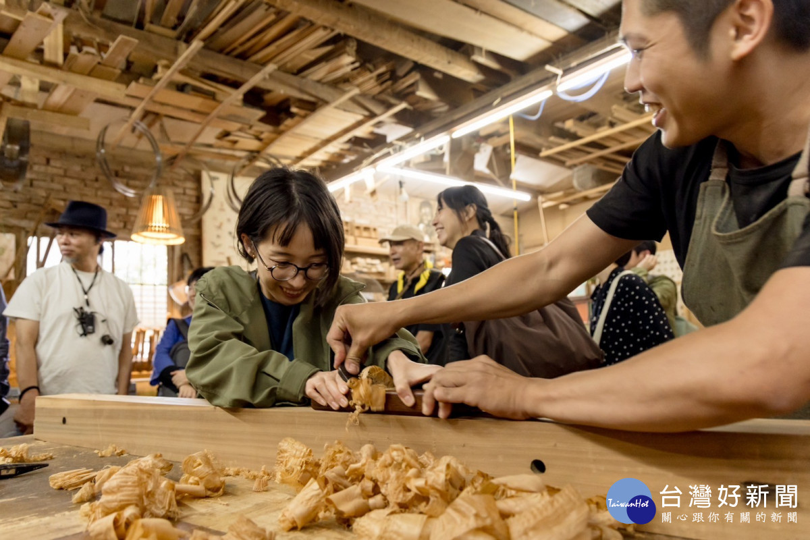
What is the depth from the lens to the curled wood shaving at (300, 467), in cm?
108.1
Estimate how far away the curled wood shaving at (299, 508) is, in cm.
84.7
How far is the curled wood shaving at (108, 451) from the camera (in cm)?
144.9
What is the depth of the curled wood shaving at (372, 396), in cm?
112.8
